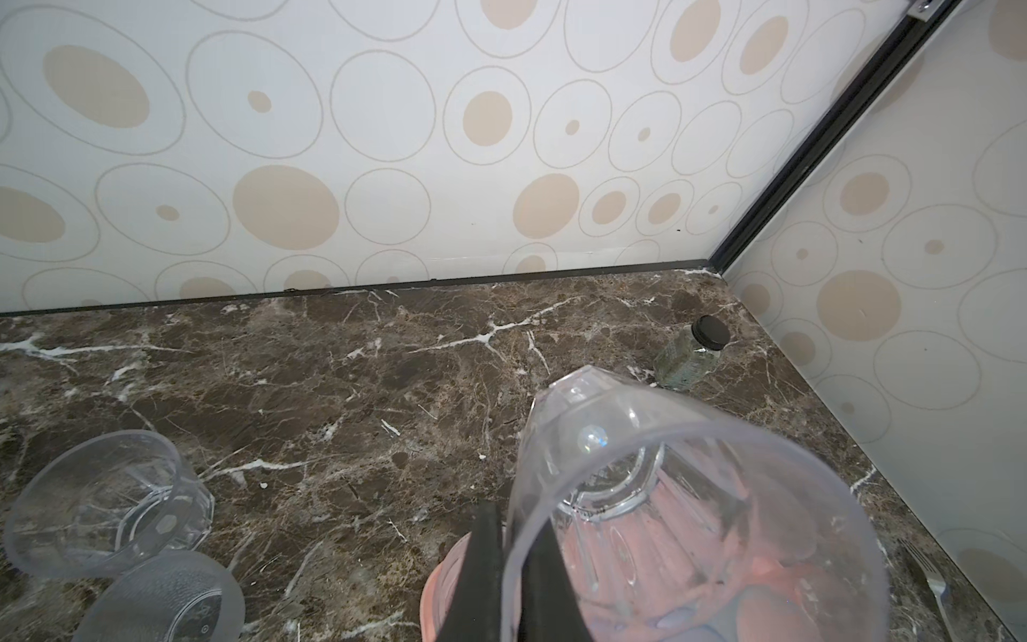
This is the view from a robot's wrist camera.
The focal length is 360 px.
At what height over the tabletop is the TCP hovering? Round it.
Approx. 29 cm
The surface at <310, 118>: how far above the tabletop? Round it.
Approx. 19 cm
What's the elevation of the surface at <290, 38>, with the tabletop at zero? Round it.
Approx. 26 cm
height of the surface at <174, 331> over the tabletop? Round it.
Approx. 0 cm
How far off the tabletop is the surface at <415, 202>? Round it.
Approx. 10 cm
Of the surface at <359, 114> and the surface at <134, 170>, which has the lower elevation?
The surface at <134, 170>
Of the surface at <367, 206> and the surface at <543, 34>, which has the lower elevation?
The surface at <367, 206>
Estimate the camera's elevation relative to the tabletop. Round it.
Approx. 39 cm
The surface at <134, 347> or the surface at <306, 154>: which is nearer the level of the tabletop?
The surface at <134, 347>
